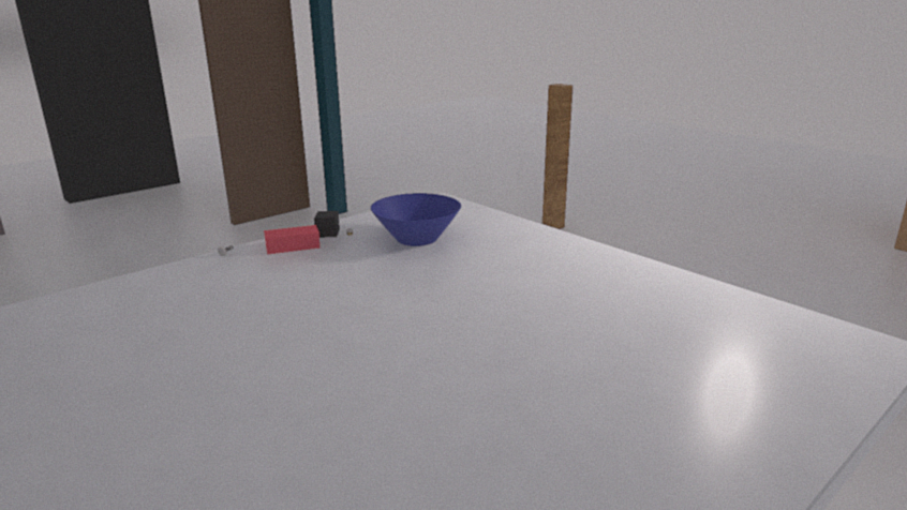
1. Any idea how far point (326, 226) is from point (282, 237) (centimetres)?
8 centimeters.
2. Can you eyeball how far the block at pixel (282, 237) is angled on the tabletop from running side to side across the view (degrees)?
18°.
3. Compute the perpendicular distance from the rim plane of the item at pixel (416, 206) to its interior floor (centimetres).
5 centimeters.
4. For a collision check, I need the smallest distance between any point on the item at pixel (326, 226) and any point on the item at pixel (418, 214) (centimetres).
6 centimeters.
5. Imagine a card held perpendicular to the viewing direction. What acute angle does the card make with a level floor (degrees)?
68°.
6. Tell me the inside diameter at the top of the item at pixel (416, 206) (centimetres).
14 centimeters.
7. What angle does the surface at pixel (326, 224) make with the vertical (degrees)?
0°.
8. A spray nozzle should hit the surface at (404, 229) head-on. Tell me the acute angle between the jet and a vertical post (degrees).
55°.
